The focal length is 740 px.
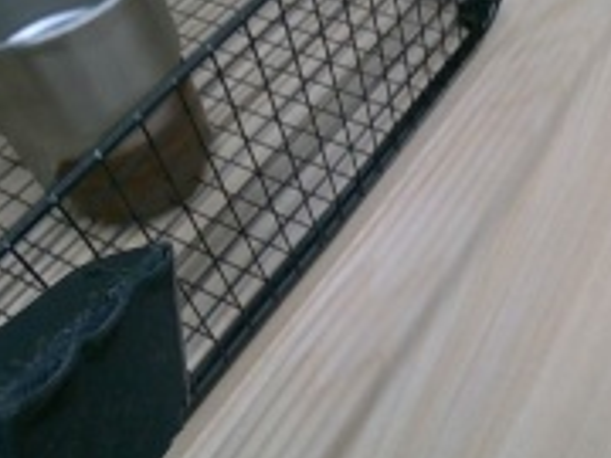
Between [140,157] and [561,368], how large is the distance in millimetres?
159

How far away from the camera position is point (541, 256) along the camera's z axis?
25.2cm

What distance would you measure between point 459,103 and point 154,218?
13.1 cm

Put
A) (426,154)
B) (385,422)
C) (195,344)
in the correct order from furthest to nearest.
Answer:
(426,154) > (195,344) > (385,422)

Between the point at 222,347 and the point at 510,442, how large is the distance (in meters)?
0.097

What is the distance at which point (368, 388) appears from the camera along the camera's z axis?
0.236 metres

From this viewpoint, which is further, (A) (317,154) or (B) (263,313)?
(A) (317,154)

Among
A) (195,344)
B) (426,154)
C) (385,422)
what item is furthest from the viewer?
(426,154)

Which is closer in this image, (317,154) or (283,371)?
(283,371)

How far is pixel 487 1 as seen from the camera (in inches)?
12.85

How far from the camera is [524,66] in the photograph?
1.020 ft

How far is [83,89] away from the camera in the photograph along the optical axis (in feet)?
0.770

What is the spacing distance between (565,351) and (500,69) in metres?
0.138

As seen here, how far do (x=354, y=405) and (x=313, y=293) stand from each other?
0.148 feet

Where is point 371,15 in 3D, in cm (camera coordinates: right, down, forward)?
(3.2, -10.1, 34.5)

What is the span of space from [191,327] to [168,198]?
57 mm

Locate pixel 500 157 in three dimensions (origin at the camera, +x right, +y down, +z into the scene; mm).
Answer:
(77, -28, 283)

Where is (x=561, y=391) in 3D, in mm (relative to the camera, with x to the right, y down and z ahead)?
(80, 51, 221)

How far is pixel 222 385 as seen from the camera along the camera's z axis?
0.810 ft

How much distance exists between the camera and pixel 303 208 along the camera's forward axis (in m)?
0.282

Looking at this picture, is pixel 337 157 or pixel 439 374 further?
pixel 337 157

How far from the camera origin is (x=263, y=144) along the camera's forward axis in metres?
0.305

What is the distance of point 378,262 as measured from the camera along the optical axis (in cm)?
26.4
